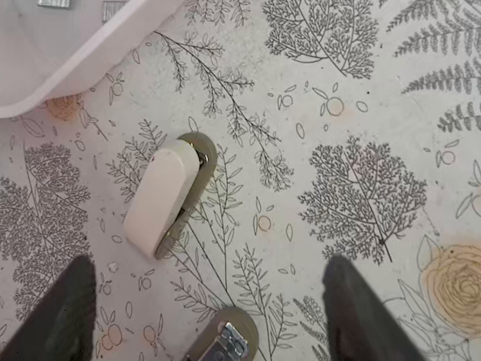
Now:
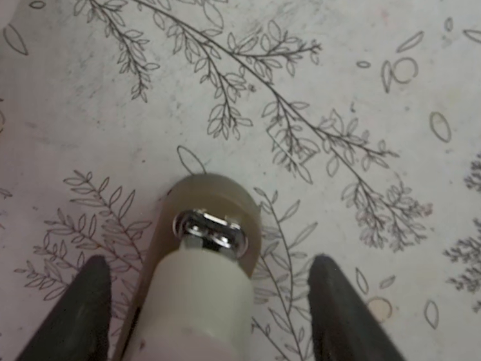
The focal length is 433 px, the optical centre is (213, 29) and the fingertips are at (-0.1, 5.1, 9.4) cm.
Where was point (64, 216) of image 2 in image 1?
[134, 141]
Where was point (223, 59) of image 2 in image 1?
[214, 81]
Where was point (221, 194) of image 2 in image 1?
[200, 136]
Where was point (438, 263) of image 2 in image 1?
[294, 202]
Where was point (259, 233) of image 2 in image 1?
[215, 166]
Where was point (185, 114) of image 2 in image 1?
[195, 102]
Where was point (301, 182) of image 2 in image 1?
[238, 145]
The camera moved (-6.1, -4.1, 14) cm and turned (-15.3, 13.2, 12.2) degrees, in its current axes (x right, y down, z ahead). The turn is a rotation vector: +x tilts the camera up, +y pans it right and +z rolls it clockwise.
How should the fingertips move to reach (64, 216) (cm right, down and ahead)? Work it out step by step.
In image 1: (134, 141)
Lens distortion: small
With the camera's turn undone = (134, 141) rotated by (15.3, -13.2, -12.2) degrees = (45, 52)
Shift in y = 52 - 216 = -164 px
Pixels from centre = 52 - 29 = 23 px
Depth = (focal length * move down - pixels from centre * move ahead) / shift = (433 * (-4.1) - 23 * 14) / (-164) = (-1775.3 - 322) / (-164) = -2097.3 / (-164) = 12.8 cm
Right of the camera: about -4.4 cm
Down from the camera: about 5.1 cm
Offset = (right, down, depth) - fingertips = (-4.4, 5.1, 12.8) - (-0.1, 5.1, 9.4) = (-4.3, 0.0, 3.4) cm
Would the fingertips close on that exact spot? no
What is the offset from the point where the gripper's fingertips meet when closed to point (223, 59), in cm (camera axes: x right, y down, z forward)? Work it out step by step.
In image 1: (214, 81)
Lens distortion: small
With the camera's turn undone = (214, 81) rotated by (15.3, -13.2, -12.2) degrees = (111, -26)
Shift in x = 111 - 223 = -112 px
Pixels from centre = 111 - 213 = -102 px
Depth = (focal length * move right - pixels from centre * move ahead) / shift = (433 * (-6.1) - (-102) * 14) / (-112) = (-2641.3 - (-1428)) / (-112) = -1213.3 / (-112) = 10.8 cm
Right of the camera = (x - centre x) * depth / focal length = (223 - 213) * 10.8 / 433 = 0.2 cm
Down from the camera = (y - centre y) * depth / focal length = (59 - 29) * 10.8 / 433 = 0.7 cm
Offset = (right, down, depth) - fingertips = (0.2, 0.7, 10.8) - (-0.1, 5.1, 9.4) = (0.3, -4.4, 1.4) cm
Would the fingertips close on that exact spot? no
